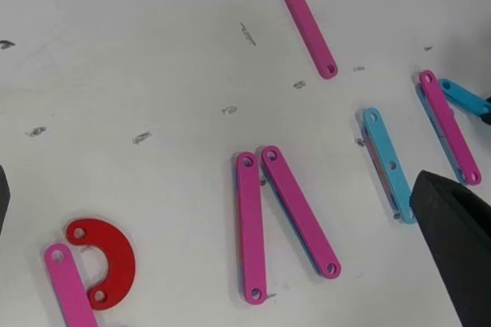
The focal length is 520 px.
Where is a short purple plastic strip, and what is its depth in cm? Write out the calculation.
Position in the image: (280, 176)
Edge pixels: (265, 147), (334, 278)
Size in the image = √((334 − 265)² + (278 − 147)²) = 148 px
Physical size ≈ 13.0 cm
Depth = focal length × physical size / size in the image = 520 × 13.0 / 148 = 45.7 cm
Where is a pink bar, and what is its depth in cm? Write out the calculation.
Position in the image: (248, 166)
Edge pixels: (246, 152), (255, 304)
Size in the image = √((255 − 246)² + (304 − 152)²) = 152 px
Physical size ≈ 13.1 cm
Depth = focal length × physical size / size in the image = 520 × 13.1 / 152 = 44.8 cm
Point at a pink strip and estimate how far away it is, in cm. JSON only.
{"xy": [61, 265], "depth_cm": 38.2}
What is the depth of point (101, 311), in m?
0.397
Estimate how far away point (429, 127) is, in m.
0.546
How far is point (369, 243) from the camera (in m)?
0.492
